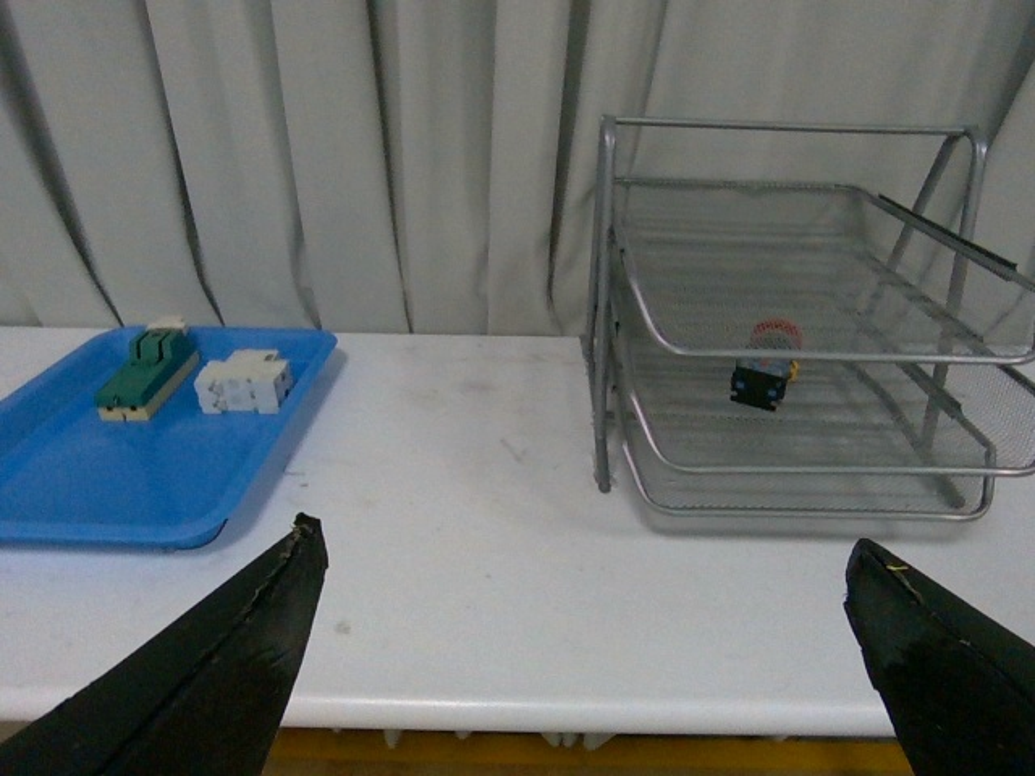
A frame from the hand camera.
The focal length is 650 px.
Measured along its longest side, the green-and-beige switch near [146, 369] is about 12.0 cm.
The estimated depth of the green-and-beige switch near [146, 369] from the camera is 61.4 cm.
